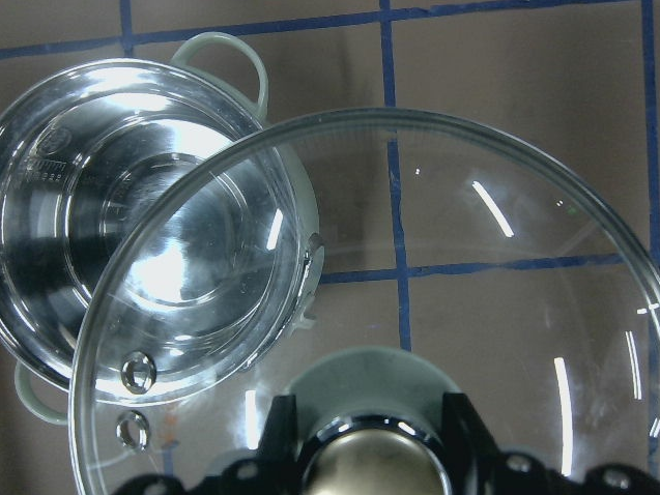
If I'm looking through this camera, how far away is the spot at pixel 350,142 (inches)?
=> 17.7 in
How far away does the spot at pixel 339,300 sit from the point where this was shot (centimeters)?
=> 46.1 cm
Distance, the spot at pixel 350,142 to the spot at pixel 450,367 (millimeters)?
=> 234 mm
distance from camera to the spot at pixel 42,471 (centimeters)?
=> 49.0 cm
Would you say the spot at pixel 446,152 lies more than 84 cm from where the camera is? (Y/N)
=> N
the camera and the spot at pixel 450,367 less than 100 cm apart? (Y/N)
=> Y
